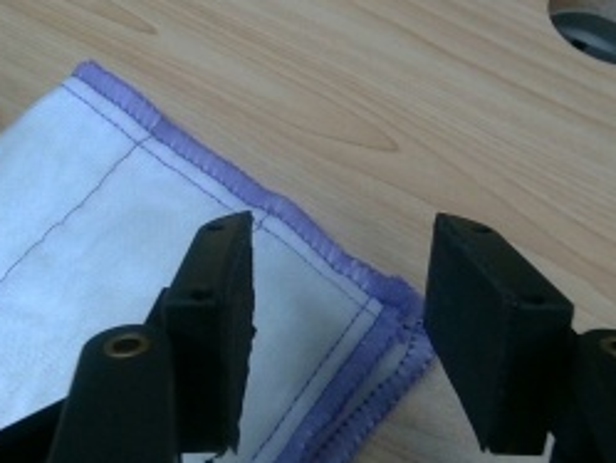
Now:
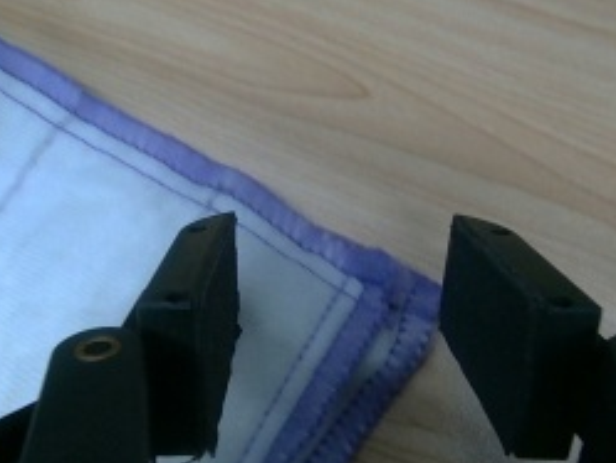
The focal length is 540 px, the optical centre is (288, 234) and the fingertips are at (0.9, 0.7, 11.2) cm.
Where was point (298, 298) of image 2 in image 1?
[329, 309]
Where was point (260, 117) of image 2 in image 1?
[305, 157]
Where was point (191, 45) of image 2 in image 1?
[251, 89]
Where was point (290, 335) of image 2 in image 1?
[321, 338]
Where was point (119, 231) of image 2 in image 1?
[182, 236]
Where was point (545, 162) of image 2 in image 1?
[541, 223]
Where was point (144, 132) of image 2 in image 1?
[209, 156]
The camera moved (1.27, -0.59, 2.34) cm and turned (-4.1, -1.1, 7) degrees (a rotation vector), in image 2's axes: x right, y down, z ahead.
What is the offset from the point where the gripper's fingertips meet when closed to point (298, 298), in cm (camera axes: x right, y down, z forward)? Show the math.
Match in image 1: (329, 309)
Lens distortion: small
With the camera's turn undone = (329, 309) rotated by (4.1, 1.1, -7) degrees = (346, 264)
Disparity in x = 346 − 298 = 48 px
Pixels from centre = 346 − 288 = 58 px
Depth = (focal length × move right − pixels from centre × move ahead) / disparity = (540 × 1.27 − 58 × 2.34) / 48 = (685.8 − 135.72) / 48 = 550.08 / 48 = 11.5 cm
Right of the camera = (x − centre x) × depth / focal length = (298 − 288) × 11.5 / 540 = 0.2 cm
Down from the camera = (y − centre y) × depth / focal length = (298 − 234) × 11.5 / 540 = 1.4 cm
From the fingertips = (right, down, depth) − fingertips = (0.2, 1.4, 11.5) − (0.9, 0.7, 11.2) = (-0.7, 0.7, 0.3) cm
Between the fingers? yes
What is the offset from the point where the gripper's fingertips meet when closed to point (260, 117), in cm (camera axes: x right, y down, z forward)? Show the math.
Match in image 1: (305, 157)
Lens distortion: small
With the camera's turn undone = (305, 157) rotated by (4.1, 1.1, -7) degrees = (304, 115)
Disparity in x = 304 − 260 = 44 px
Pixels from centre = 304 − 288 = 16 px
Depth = (focal length × move right − pixels from centre × move ahead) / disparity = (540 × 1.27 − 16 × 2.34) / 44 = (685.8 − 37.44) / 44 = 648.36 / 44 = 14.7 cm
Right of the camera = (x − centre x) × depth / focal length = (260 − 288) × 14.7 / 540 = -0.8 cm
Down from the camera = (y − centre y) × depth / focal length = (117 − 234) × 14.7 / 540 = -3.2 cm
From the fingertips = (right, down, depth) − fingertips = (-0.8, -3.2, 14.7) − (0.9, 0.7, 11.2) = (-1.7, -3.9, 3.5) cm
Between the fingers? no
